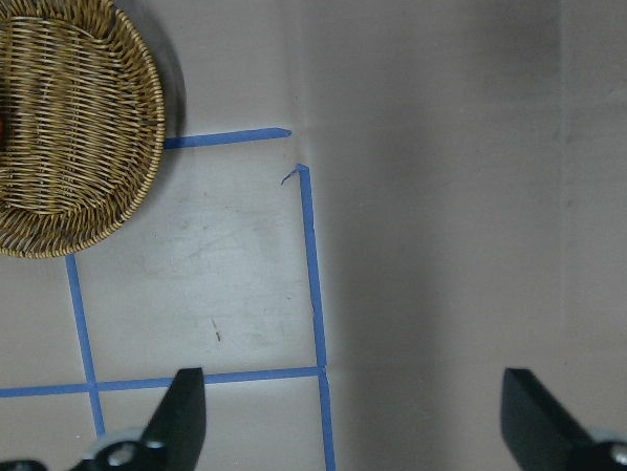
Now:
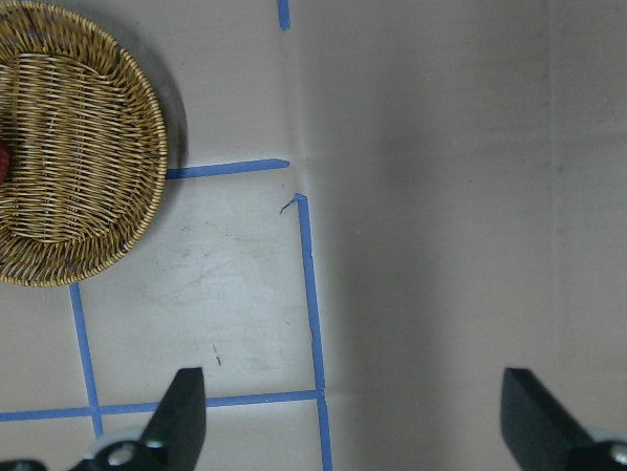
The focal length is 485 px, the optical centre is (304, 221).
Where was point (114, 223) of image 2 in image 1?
[111, 194]
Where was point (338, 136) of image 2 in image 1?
[341, 105]
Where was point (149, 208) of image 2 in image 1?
[146, 176]
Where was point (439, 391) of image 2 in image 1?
[443, 368]
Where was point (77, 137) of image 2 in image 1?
[72, 105]
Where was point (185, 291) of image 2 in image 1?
[183, 264]
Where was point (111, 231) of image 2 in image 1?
[108, 202]
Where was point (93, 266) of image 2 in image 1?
[89, 238]
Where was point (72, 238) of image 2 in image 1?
[68, 209]
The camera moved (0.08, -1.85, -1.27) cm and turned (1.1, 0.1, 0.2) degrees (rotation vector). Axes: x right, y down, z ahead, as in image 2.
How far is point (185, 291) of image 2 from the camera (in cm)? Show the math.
Same point in image 1: (183, 264)
Lens distortion: small
Corrected for the turn = (183, 264) rotated by (-1.1, -0.1, -0.2) degrees = (182, 274)
Parallax in y = 274 - 291 = -17 px
Pixels from centre = 274 - 221 = 53 px
Depth = (focal length * move down - pixels from centre * move ahead) / parallax = (485 * (-1.85) - 53 * (-1.27)) / (-17) = (-897.25 - (-67.31)) / (-17) = -829.94 / (-17) = 48.8 cm
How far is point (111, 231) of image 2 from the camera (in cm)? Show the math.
Same point in image 1: (108, 202)
Lens distortion: small
Corrected for the turn = (108, 202) rotated by (-1.1, -0.1, -0.2) degrees = (107, 212)
Parallax in y = 212 - 231 = -19 px
Pixels from centre = 212 - 221 = -9 px
Depth = (focal length * move down - pixels from centre * move ahead) / parallax = (485 * (-1.85) - (-9) * (-1.27)) / (-19) = (-897.25 - 11.43) / (-19) = -908.68 / (-19) = 47.8 cm
